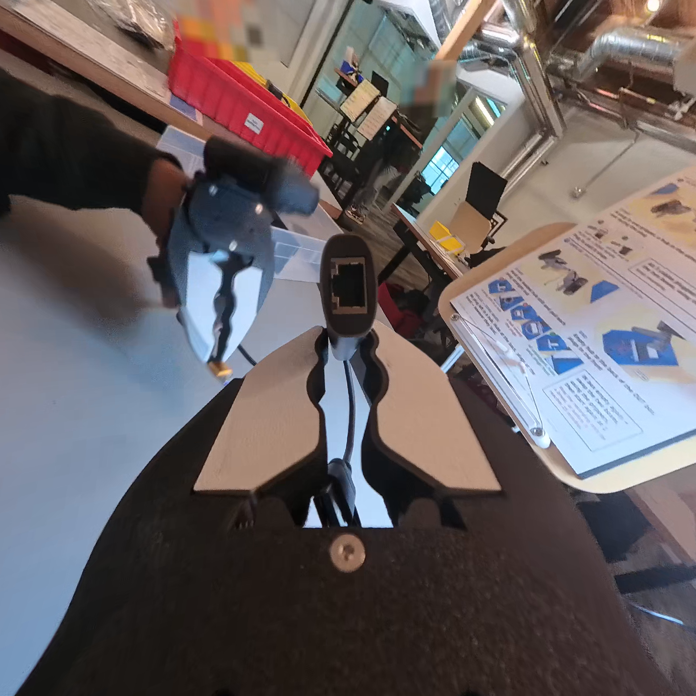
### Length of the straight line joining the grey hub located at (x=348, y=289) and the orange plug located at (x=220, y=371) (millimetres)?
205

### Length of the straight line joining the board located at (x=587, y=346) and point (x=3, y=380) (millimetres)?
570

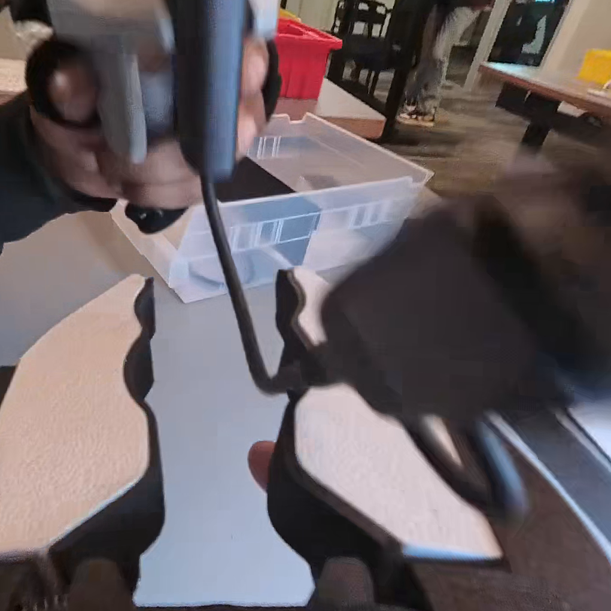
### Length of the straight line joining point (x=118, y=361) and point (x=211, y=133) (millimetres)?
62

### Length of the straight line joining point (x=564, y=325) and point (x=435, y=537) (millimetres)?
34

